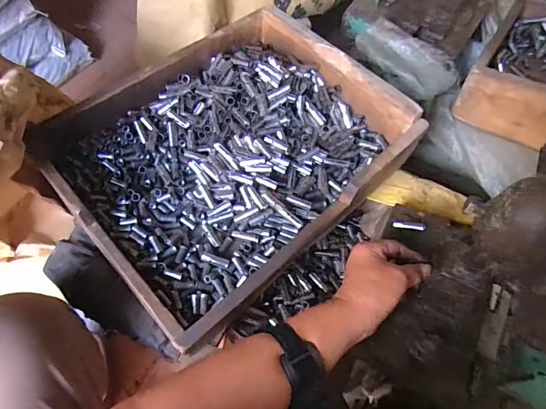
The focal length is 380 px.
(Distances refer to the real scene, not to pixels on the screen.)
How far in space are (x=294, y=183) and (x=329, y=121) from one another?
11.5 cm

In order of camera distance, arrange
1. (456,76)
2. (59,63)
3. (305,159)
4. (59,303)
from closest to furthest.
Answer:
1. (59,303)
2. (305,159)
3. (456,76)
4. (59,63)

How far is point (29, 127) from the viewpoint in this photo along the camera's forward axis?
0.461 m

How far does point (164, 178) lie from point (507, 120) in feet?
1.733

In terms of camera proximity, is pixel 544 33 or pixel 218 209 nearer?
pixel 218 209

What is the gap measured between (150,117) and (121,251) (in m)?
0.219

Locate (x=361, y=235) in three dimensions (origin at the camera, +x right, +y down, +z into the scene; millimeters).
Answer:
(141, 50, 649)

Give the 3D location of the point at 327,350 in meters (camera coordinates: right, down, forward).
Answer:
(0.047, 0.132, 0.359)

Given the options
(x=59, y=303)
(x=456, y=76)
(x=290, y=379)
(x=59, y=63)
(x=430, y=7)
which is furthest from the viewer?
(x=59, y=63)

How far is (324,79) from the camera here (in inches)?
24.01

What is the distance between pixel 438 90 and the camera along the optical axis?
2.088 feet

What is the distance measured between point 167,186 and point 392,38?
463mm

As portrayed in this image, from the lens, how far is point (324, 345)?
36.0 cm

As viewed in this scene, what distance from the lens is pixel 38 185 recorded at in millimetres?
495

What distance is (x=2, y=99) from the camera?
0.411 meters

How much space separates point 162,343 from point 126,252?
122 mm

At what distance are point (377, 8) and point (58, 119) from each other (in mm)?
602

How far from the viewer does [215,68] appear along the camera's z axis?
0.597 metres

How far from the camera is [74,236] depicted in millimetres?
524

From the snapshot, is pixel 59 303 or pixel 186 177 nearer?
pixel 59 303

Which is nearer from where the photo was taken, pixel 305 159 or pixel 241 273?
pixel 241 273

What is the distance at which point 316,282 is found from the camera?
59.9cm

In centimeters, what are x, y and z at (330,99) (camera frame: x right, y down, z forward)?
(8.6, -16.4, 60.2)
